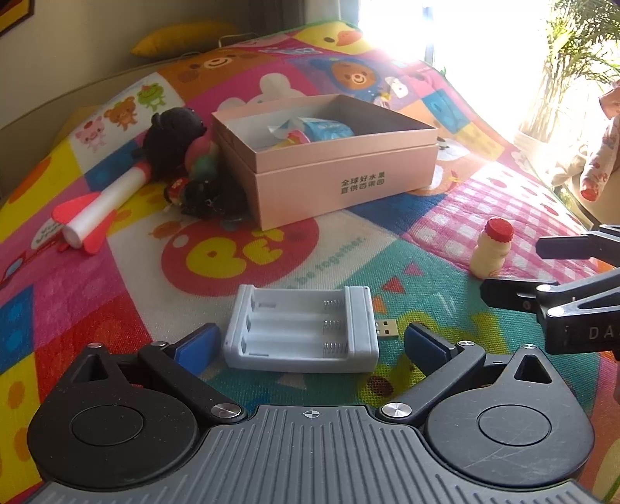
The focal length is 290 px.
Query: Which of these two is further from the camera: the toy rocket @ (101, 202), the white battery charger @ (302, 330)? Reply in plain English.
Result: Checking the toy rocket @ (101, 202) against the white battery charger @ (302, 330), the farther from the camera turns out to be the toy rocket.
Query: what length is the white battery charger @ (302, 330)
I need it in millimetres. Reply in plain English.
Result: The span of the white battery charger @ (302, 330) along its longest direction is 71 millimetres.
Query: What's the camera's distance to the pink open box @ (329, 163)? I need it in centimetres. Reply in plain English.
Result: The camera sees the pink open box @ (329, 163) at a depth of 22.5 centimetres.
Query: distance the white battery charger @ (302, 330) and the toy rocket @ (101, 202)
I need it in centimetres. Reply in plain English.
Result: A straight line from the white battery charger @ (302, 330) to the toy rocket @ (101, 202) would be 25.6 centimetres long.
